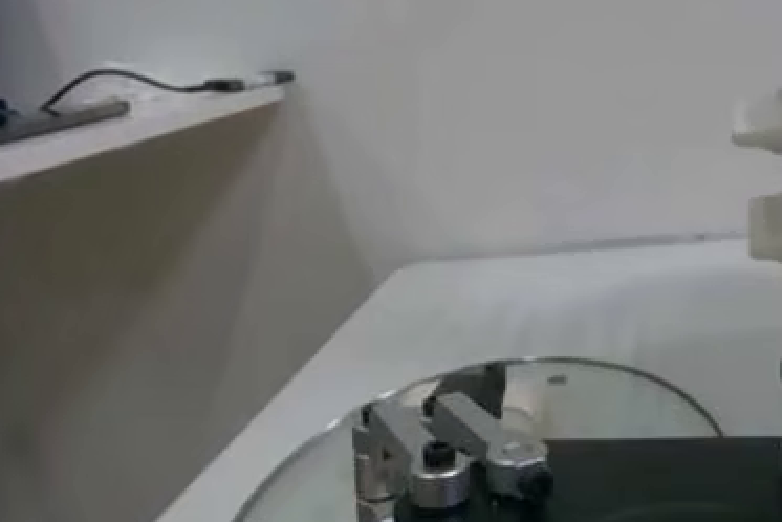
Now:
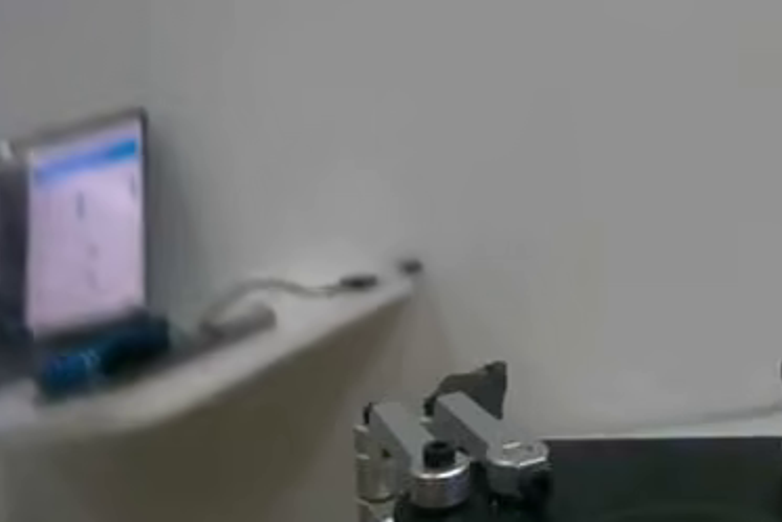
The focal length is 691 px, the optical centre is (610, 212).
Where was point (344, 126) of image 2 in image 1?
out of view
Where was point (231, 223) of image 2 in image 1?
[79, 9]
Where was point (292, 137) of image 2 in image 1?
out of view
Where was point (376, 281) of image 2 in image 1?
[243, 85]
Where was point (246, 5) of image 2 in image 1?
out of view
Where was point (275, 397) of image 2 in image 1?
[134, 198]
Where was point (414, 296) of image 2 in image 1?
[285, 103]
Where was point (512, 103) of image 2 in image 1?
out of view
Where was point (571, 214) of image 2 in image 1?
[450, 38]
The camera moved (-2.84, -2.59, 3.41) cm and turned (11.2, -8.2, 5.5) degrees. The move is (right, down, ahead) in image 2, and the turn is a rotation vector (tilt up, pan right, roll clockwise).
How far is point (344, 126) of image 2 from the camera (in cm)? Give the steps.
In image 1: out of view, so can't triangulate
Depth by eye ~ 72.7 cm
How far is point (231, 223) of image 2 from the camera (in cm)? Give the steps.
In image 1: (79, 9)
Lens distortion: too large to triangulate
Depth by eye ~ 77.1 cm
